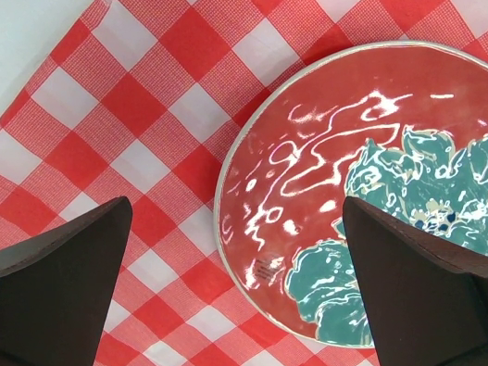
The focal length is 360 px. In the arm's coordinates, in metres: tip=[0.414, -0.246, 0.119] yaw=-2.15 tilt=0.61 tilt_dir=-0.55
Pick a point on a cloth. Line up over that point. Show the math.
Cloth: at (135, 108)
Spot straight below the gripper: (239, 157)
Error right in the picture: about -0.066 m
Error up in the picture: about 0.027 m
Picture right, in the arm's axes = (cos(yaw), sin(yaw)) = (cos(-2.15), sin(-2.15)) = (-0.547, -0.837)
Picture up, in the arm's axes = (-sin(yaw), cos(yaw)) = (0.837, -0.547)
Move = error right * picture right + error up * picture up = -0.066 * (-0.547, -0.837) + 0.027 * (0.837, -0.547) = (0.059, 0.040) m
Goal = tip + move = (0.414, -0.246) + (0.059, 0.040) = (0.473, -0.206) m
Length of the move = sqrt(0.059^2 + 0.040^2) = 0.071 m
Lined up to begin with (within 0.02 m)? 0.071 >= 0.02, so no
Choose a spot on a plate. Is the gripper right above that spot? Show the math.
Plate: at (410, 127)
Spot straight below the gripper: (239, 157)
Error right in the picture: about 0.109 m
Error up in the picture: about 0.015 m
Picture right, in the arm's axes = (cos(yaw), sin(yaw)) = (cos(-2.15), sin(-2.15)) = (-0.547, -0.837)
Picture up, in the arm's axes = (-sin(yaw), cos(yaw)) = (0.837, -0.547)
Move = error right * picture right + error up * picture up = 0.109 * (-0.547, -0.837) + 0.015 * (0.837, -0.547) = (-0.047, -0.099) m
Goal = tip + move = (0.414, -0.246) + (-0.047, -0.099) = (0.367, -0.345) m
Length of the move = sqrt((-0.047)^2 + (-0.099)^2) = 0.110 m
Lined up (within 0.02 m)? 0.110 >= 0.02, so no
